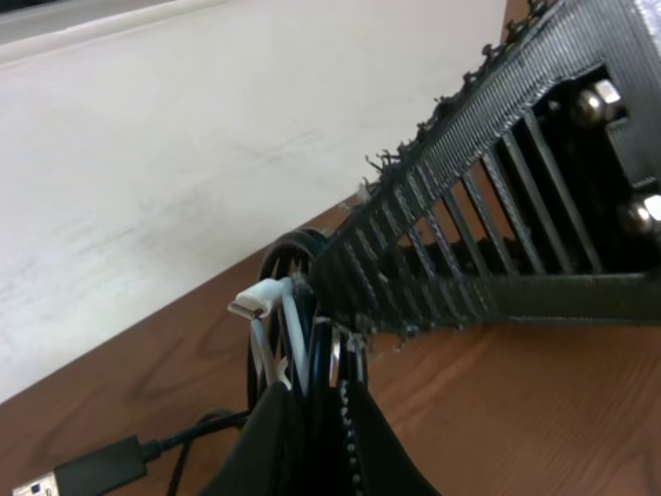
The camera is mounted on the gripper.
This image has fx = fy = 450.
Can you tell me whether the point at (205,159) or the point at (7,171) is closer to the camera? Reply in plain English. The point at (7,171) is closest.
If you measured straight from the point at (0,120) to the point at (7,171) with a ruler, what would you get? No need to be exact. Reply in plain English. ~5 cm
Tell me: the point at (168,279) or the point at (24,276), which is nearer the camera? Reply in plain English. The point at (24,276), I think.
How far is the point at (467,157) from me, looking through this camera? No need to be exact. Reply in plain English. 8 cm or so.
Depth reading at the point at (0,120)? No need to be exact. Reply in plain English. Its depth is about 39 cm.
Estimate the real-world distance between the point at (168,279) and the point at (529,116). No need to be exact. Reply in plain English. I get 60 cm.
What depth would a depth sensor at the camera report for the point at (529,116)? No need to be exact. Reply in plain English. The camera is 8 cm from the point at (529,116).
